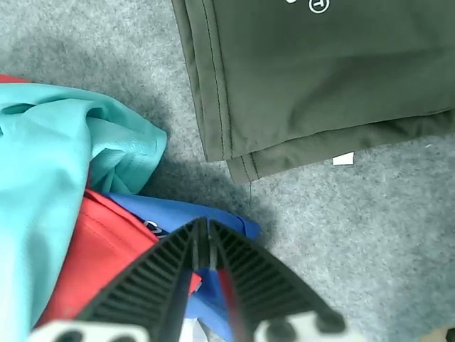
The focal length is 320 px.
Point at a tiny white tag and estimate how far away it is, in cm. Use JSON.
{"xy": [343, 158], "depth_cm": 22.7}
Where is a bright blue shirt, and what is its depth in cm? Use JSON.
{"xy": [171, 212], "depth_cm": 20.4}
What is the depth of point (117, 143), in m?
0.190
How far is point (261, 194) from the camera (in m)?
0.241
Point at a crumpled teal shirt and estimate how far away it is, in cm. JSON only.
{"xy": [65, 164], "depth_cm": 17.2}
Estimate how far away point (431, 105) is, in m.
0.207
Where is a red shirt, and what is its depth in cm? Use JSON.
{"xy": [99, 263], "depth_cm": 19.3}
